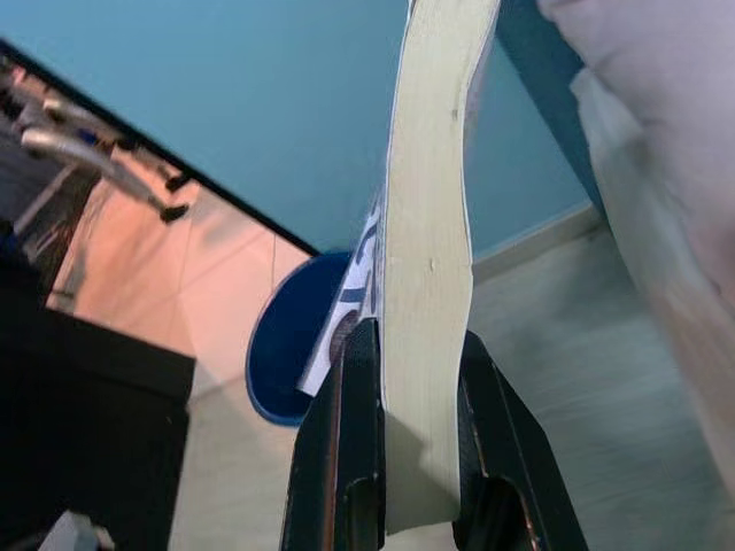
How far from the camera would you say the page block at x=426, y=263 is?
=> 2.9 inches.
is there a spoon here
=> No.
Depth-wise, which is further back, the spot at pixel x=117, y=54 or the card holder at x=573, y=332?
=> I can't tell, because I don't see any card holder.
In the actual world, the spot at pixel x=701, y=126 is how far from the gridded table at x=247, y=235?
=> I'd need a view that shows the gridded table, and this one doesn't.
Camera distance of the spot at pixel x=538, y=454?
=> 2.6 inches.
